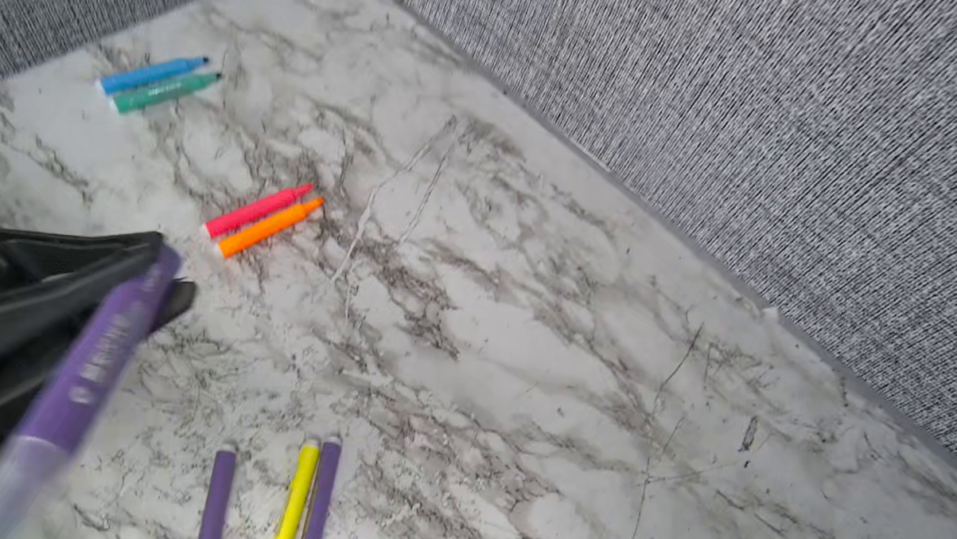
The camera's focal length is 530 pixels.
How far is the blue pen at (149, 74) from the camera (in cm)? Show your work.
Actual size ≈ 11.7 cm
Edges: (101, 87), (208, 59)
Size in the image = √((208 − 101)² + (87 − 59)²) = 111 px
Distance = focal length × actual size ÷ size in the image = 530 × 11.7 ÷ 111 = 55.9 cm
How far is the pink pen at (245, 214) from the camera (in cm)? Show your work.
Actual size ≈ 11.5 cm
Edges: (208, 231), (313, 185)
Size in the image = √((313 − 208)² + (231 − 185)²) = 115 px
Distance = focal length × actual size ÷ size in the image = 530 × 11.5 ÷ 115 = 53.0 cm
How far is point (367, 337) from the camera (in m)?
0.523
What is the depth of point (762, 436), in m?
0.562
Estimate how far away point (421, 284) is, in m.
0.559
